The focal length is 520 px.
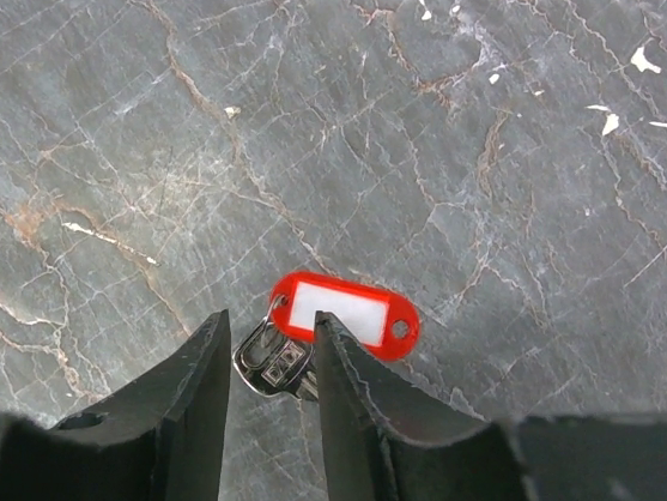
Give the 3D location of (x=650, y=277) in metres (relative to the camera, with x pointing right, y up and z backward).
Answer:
(0.104, -0.009, -0.183)

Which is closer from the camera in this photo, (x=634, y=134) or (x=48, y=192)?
(x=48, y=192)

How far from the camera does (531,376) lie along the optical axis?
6.89 inches

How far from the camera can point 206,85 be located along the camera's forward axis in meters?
0.171

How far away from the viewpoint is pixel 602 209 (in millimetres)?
183

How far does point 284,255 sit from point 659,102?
0.138 metres

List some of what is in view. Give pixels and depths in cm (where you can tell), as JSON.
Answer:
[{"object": "small silver key", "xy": [273, 358], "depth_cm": 16.4}, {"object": "red tag", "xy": [345, 312]}]

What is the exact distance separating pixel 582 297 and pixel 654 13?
0.102 m

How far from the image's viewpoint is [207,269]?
166mm

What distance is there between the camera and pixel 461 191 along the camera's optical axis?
7.01 inches

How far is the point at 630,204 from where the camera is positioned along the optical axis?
0.605ft

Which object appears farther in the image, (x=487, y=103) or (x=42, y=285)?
(x=487, y=103)

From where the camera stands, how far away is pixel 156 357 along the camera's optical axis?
0.529ft

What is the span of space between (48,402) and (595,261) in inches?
7.28

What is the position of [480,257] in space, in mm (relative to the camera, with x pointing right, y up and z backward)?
(48, -2, -177)

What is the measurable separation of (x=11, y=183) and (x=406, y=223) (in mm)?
131

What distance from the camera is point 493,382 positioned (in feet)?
0.569
